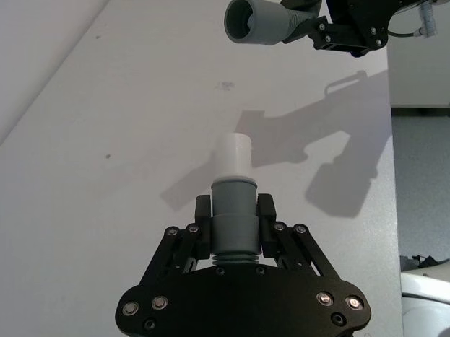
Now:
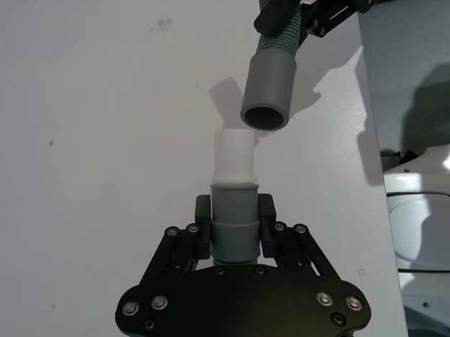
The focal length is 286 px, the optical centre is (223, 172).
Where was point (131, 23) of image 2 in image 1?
[199, 80]
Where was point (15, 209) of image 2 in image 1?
[60, 201]
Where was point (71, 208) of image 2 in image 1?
[107, 212]
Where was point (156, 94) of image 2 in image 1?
[205, 137]
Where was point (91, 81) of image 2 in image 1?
[155, 115]
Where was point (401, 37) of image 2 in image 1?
[432, 150]
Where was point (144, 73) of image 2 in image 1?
[199, 119]
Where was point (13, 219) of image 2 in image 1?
[55, 208]
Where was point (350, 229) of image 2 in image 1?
hidden
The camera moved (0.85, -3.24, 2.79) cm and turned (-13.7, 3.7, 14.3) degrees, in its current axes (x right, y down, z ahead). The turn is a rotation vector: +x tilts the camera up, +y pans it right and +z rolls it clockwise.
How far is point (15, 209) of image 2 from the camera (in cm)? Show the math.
In image 1: (60, 201)
Lens distortion: small
With the camera's turn undone = (60, 201) rotated by (13.7, -3.7, -14.3) degrees = (41, 176)
Disparity in y = 176 - 209 = -33 px
Pixels from centre = 176 - 172 = 4 px
Depth = (focal length * move down - pixels from centre * move ahead) / disparity = (286 * (-3.24) - 4 * 2.79) / (-33) = (-926.64 - 11.16) / (-33) = -937.8 / (-33) = 28.4 cm
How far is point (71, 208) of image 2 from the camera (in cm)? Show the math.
In image 1: (107, 212)
Lens distortion: small
With the camera's turn undone = (107, 212) rotated by (13.7, -3.7, -14.3) degrees = (92, 174)
Disparity in y = 174 - 208 = -34 px
Pixels from centre = 174 - 172 = 2 px
Depth = (focal length * move down - pixels from centre * move ahead) / disparity = (286 * (-3.24) - 2 * 2.79) / (-34) = (-926.64 - 5.58) / (-34) = -932.22 / (-34) = 27.4 cm
